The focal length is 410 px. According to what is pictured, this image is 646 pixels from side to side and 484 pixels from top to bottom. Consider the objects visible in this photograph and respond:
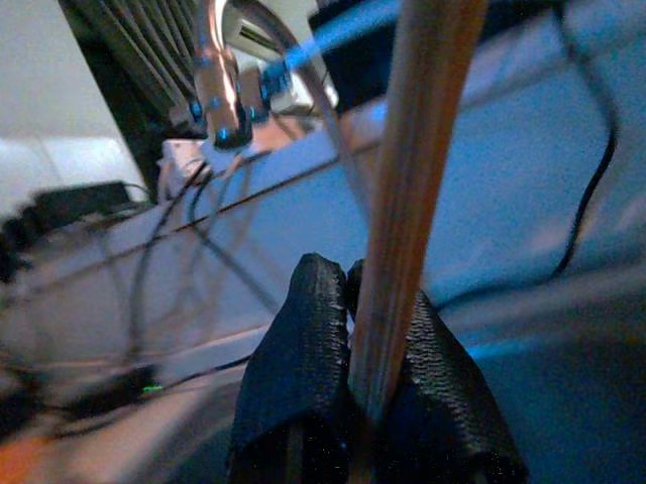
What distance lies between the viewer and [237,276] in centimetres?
52.5

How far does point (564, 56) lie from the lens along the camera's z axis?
1.135ft

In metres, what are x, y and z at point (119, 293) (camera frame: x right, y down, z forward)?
(-0.297, 0.082, 0.591)

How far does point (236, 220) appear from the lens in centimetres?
49.9

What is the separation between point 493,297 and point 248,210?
295 millimetres

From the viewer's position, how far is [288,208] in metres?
0.476

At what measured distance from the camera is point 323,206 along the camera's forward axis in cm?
46.3

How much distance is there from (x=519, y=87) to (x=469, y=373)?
14.97 inches

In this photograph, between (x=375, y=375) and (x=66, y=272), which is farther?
(x=66, y=272)

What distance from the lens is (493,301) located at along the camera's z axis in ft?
1.375

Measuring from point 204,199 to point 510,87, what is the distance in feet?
1.154

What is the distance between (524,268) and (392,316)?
1.349 ft

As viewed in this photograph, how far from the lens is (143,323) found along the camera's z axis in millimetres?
586

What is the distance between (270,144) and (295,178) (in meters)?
0.048

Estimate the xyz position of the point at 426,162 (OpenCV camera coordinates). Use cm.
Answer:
(1.4, -1.0, 5.6)

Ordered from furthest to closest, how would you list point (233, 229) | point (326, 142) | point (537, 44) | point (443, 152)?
point (233, 229) > point (326, 142) > point (537, 44) > point (443, 152)

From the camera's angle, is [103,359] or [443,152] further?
[103,359]

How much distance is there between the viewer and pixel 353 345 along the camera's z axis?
0.062 m

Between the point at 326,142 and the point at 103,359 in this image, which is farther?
the point at 103,359

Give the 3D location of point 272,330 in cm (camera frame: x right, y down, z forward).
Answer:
(-0.9, 1.7, 7.2)

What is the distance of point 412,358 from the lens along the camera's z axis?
6.3cm

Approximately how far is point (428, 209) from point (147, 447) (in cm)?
49.8

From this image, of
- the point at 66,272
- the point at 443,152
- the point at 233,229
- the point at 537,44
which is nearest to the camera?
the point at 443,152
